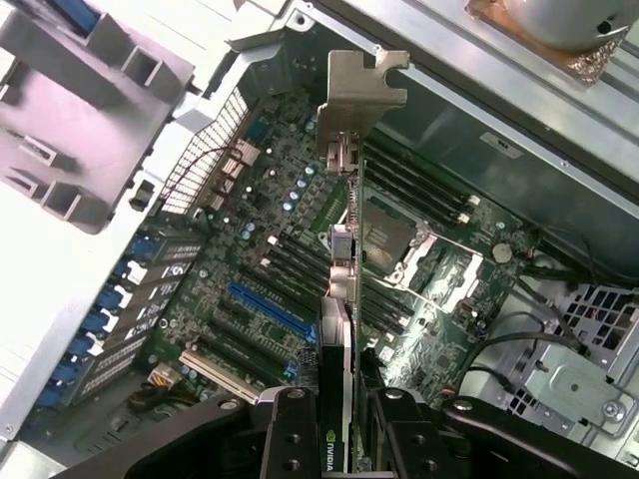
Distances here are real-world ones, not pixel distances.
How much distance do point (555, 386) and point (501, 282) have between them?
11.0 centimetres

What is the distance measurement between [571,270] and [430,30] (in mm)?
293

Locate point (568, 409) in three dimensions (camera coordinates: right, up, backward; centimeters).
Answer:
(20.1, -13.3, -31.2)

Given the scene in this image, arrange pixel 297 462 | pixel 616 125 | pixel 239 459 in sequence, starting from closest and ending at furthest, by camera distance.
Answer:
pixel 297 462, pixel 239 459, pixel 616 125

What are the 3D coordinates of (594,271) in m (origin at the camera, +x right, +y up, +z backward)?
(0.271, -0.027, -0.382)

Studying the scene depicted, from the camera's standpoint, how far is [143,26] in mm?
411

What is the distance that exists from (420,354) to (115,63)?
432 mm

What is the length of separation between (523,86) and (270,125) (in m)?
0.272

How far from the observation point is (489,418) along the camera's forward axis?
93mm

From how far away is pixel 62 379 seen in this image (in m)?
0.271

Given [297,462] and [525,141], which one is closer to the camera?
[297,462]

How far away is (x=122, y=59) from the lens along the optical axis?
1.325ft

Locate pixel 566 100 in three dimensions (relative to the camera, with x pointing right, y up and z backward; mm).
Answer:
(265, 154, -415)

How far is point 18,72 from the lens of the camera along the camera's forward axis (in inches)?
15.62

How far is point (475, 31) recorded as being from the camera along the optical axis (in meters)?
0.414

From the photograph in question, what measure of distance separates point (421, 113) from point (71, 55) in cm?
29.6

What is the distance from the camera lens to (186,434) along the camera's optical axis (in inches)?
3.36

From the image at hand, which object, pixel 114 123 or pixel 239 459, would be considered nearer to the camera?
pixel 239 459

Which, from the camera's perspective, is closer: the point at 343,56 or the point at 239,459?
the point at 239,459

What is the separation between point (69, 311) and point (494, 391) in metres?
0.393

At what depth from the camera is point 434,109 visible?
0.270 meters

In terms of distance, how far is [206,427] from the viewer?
0.292ft

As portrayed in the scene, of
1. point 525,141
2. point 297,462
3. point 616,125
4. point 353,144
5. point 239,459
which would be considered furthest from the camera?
point 616,125
